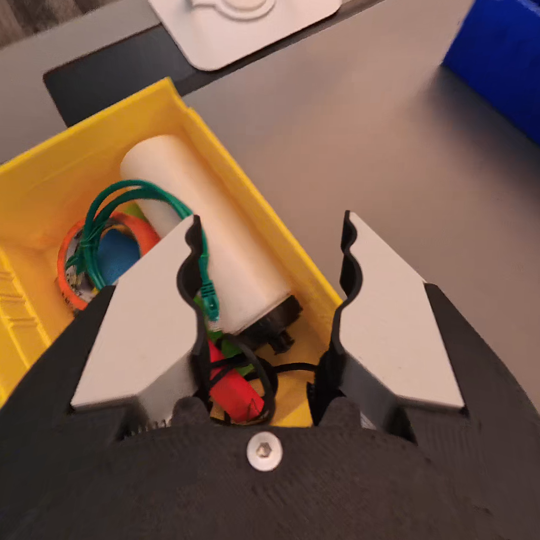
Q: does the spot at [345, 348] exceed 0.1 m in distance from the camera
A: no
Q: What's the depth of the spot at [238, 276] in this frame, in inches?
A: 9.5 in
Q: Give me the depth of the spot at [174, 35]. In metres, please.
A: 0.357 m
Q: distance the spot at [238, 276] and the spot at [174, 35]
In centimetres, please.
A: 34.1 cm
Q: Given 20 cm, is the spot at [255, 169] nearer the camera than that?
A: no
